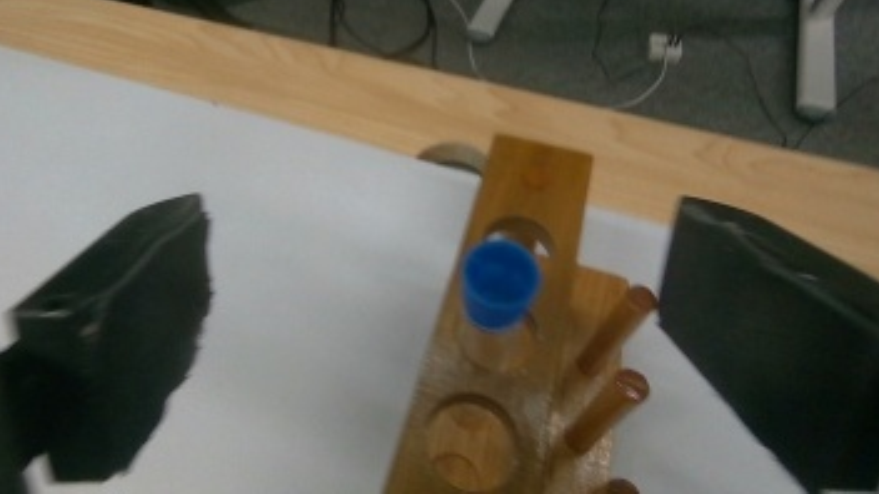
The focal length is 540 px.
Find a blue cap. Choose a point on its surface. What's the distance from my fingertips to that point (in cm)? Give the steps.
Where the fingertips would meet: at (421, 225), depth ≈ 11.2 cm
Blue cap: at (503, 273), depth ≈ 11.7 cm
Forward = object depth - fingertip depth = 11.7 - 11.2 = 0.5 cm
Right of the fingertips ≈ 1.8 cm
Down from the fingertips ≈ 1.1 cm
Total distance = √(forward² + right² + down²) = √(0.5² + 1.8² + 1.1²) = 2.2 cm
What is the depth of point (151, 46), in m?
0.418
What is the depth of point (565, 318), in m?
0.152
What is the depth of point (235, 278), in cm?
26.2
